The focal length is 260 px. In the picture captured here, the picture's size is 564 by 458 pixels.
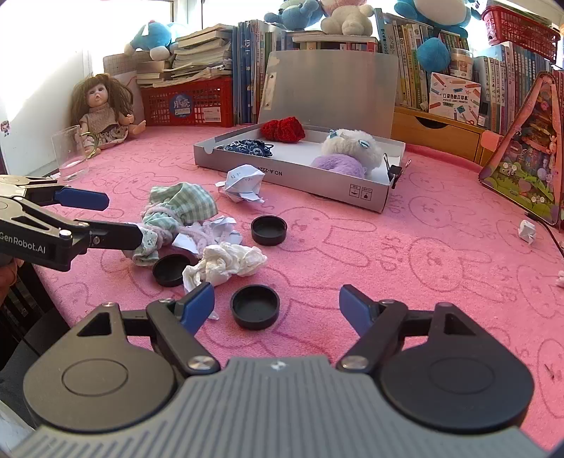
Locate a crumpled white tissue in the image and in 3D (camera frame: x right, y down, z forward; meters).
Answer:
(225,265), at (-0.038, 0.029, 0.183)

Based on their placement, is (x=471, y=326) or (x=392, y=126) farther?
(x=392, y=126)

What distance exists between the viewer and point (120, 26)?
0.575m

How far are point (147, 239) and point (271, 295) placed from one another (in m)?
0.106

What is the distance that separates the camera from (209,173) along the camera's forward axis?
38.2cm

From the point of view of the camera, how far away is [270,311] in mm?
169

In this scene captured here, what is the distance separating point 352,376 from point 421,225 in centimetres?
25.9

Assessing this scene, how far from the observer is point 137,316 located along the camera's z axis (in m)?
0.080

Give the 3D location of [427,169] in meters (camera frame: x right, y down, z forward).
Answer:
(0.273, -0.100, 0.420)

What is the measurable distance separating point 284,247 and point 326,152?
0.184 m

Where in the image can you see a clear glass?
[68,152]

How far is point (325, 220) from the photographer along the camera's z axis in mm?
274

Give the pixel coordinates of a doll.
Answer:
[102,109]

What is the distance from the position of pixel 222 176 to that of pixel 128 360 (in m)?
0.336

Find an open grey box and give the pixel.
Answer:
[295, 182]

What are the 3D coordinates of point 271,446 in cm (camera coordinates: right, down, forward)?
(-0.1, 3.8, 3.3)

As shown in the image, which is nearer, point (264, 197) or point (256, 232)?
point (256, 232)

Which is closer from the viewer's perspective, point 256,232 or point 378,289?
point 378,289

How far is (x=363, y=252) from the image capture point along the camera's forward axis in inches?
9.00

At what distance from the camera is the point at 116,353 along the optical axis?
0.053m

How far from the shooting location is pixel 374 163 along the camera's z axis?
334 millimetres

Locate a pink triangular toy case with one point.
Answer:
[525, 165]
